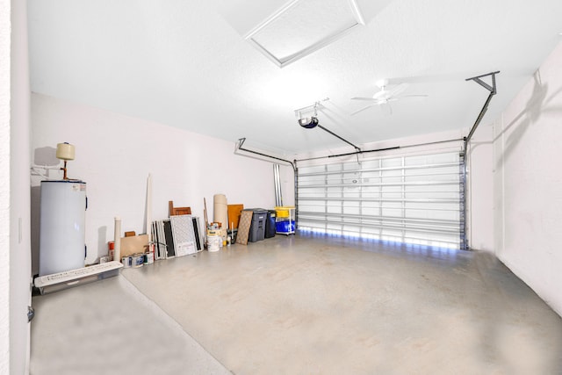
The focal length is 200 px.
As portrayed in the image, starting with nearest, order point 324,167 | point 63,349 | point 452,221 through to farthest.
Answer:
point 63,349
point 452,221
point 324,167

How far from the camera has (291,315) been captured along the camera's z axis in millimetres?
2066

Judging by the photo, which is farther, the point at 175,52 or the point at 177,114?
the point at 177,114

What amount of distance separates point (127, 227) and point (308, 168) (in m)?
5.30

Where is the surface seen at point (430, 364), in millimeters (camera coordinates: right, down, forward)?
(1104, 1308, 1485)

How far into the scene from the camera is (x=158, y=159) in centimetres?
421

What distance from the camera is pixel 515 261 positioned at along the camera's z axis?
3.17m

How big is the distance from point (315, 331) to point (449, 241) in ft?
15.1

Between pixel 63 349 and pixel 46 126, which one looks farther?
pixel 46 126

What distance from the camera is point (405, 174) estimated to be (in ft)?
17.2

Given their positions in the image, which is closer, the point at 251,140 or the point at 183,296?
the point at 183,296

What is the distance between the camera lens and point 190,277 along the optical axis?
9.73 ft

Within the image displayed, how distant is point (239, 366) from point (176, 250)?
10.2ft

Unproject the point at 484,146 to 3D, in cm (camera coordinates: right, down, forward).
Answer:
(443, -90, 439)

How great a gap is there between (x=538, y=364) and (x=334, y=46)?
3128 mm

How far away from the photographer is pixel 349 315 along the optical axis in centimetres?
207

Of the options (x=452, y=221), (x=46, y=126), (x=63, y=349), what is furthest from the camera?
(x=452, y=221)

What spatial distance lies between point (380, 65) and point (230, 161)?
167 inches

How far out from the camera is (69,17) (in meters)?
1.72

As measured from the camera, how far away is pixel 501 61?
90.4 inches

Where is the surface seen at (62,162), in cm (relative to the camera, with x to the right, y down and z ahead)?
(-336, -38, 310)

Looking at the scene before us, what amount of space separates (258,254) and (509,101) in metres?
5.17

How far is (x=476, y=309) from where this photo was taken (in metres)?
2.18
